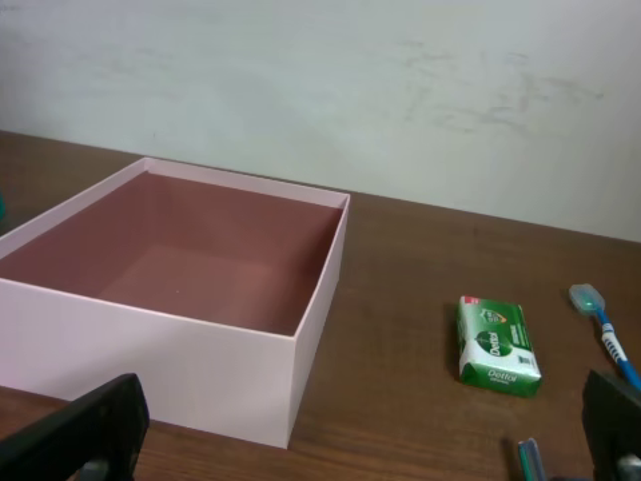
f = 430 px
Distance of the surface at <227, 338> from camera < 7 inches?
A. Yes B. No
B

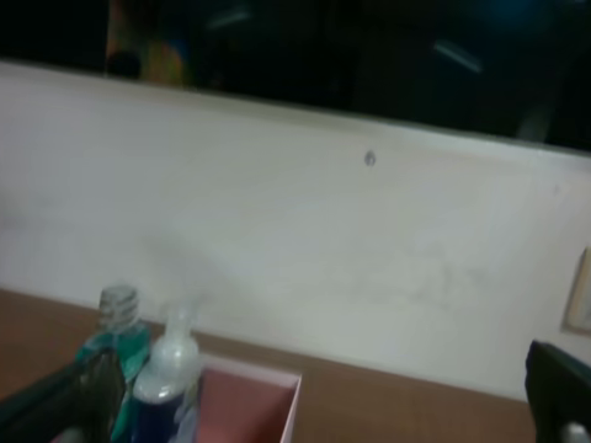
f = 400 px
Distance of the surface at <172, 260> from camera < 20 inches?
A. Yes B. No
B

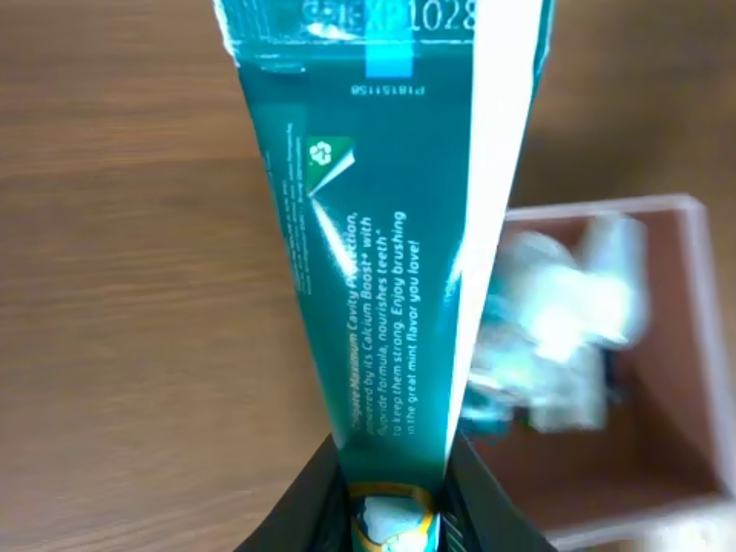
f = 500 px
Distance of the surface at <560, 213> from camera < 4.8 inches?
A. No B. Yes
A

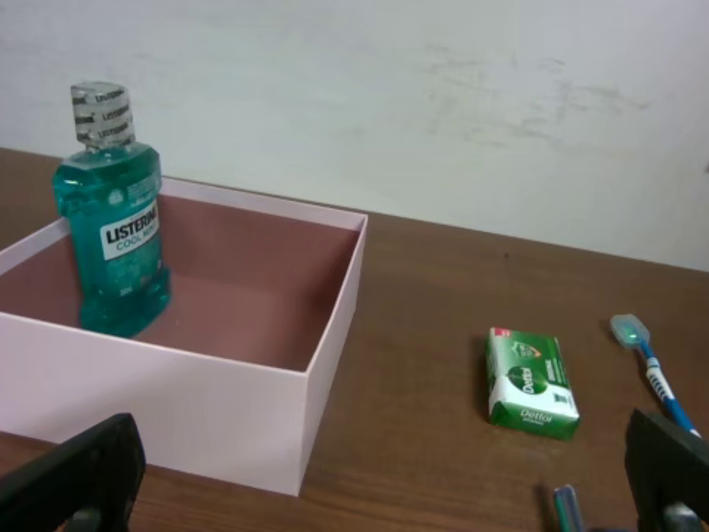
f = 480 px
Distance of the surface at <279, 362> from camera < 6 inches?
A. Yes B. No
B

